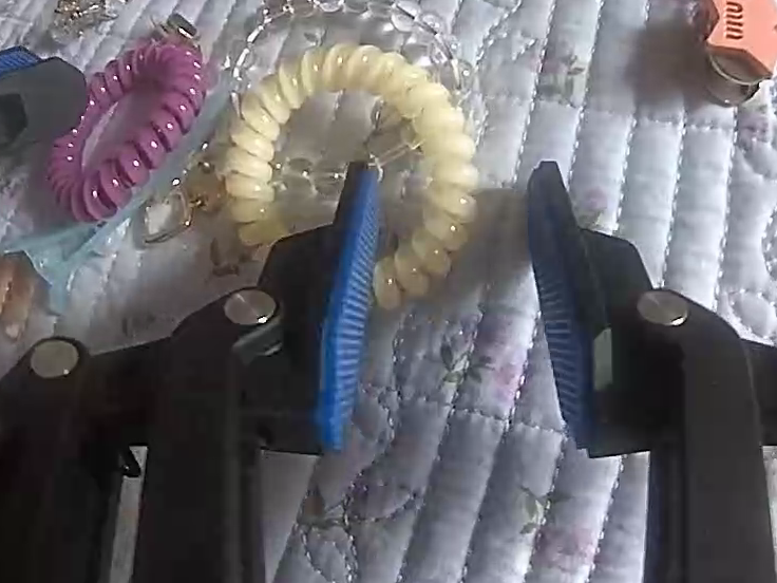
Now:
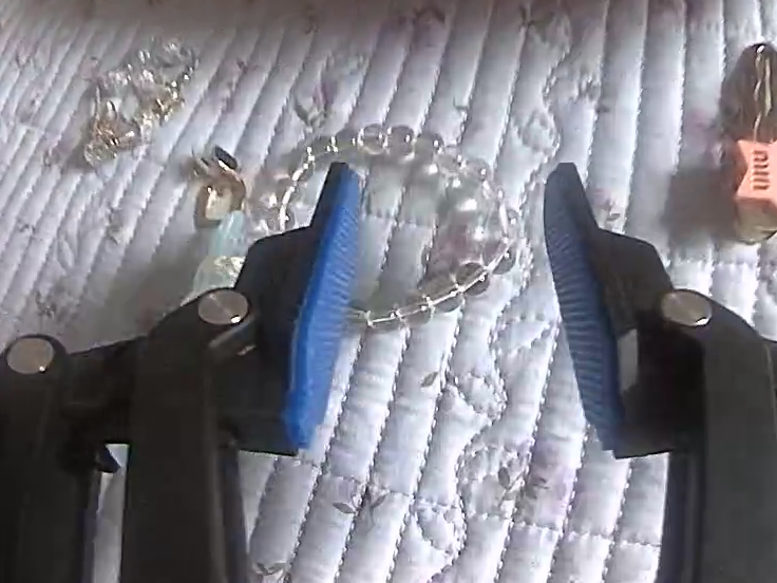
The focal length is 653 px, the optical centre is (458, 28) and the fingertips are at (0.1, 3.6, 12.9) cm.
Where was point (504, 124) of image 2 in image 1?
out of view
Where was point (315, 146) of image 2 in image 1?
[271, 7]
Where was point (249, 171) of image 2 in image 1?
[208, 38]
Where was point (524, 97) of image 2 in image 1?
out of view
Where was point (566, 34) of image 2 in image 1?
out of view
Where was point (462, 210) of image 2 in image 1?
[416, 66]
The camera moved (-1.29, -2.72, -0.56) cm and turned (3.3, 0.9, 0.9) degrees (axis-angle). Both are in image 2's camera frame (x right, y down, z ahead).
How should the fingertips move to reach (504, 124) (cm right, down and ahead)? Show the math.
Same point in image 1: out of view, so can't triangulate
Estimated depth ≈ 16.9 cm
Right of the camera = (x - centre x) * depth / focal length = (504 - 458) * 16.9 / 653 = 1.2 cm
Down from the camera = (y - centre y) * depth / focal length = (124 - 28) * 16.9 / 653 = 2.5 cm
Offset = (right, down, depth) - fingertips = (1.2, 2.5, 16.9) - (0.1, 3.6, 12.9) = (1.1, -1.1, 4.0) cm
Would closing now pinch that exact spot? no
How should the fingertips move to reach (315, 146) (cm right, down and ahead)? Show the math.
Same point in image 1: (271, 7)
Lens distortion: small
Corrected for the turn = (271, 7) rotated by (-3.3, -0.9, -0.9) degrees = (260, 48)
Disparity in y = 48 - 146 = -98 px
Pixels from centre = 48 - 28 = 20 px
Depth = (focal length * move down - pixels from centre * move ahead) / disparity = (653 * (-2.72) - 20 * (-0.56)) / (-98) = (-1776.16 - (-11.2)) / (-98) = -1764.96 / (-98) = 18.0 cm
Right of the camera ≈ -4.1 cm
Down from the camera ≈ 3.4 cm
Offset = (right, down, depth) - fingertips = (-4.1, 3.4, 18.0) - (0.1, 3.6, 12.9) = (-4.2, -0.2, 5.1) cm
Would closing now pinch that exact spot? no
